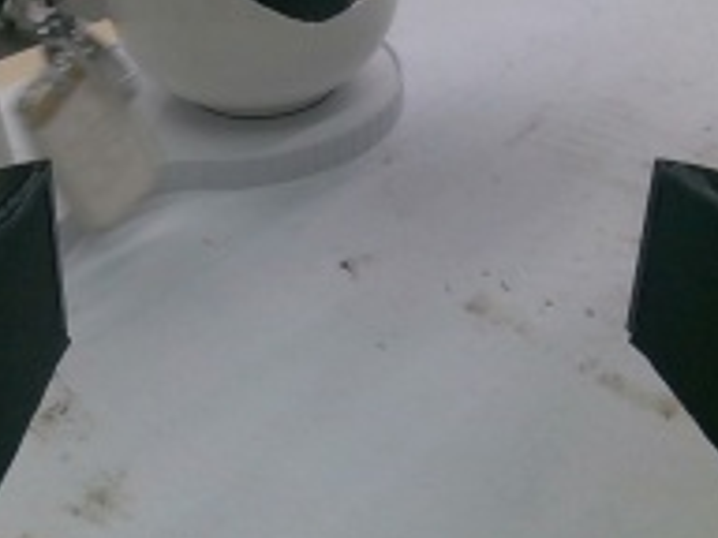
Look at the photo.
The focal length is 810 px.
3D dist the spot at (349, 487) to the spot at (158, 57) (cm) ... 19.8
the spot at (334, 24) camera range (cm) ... 32.9
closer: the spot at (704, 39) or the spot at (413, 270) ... spot at (413, 270)
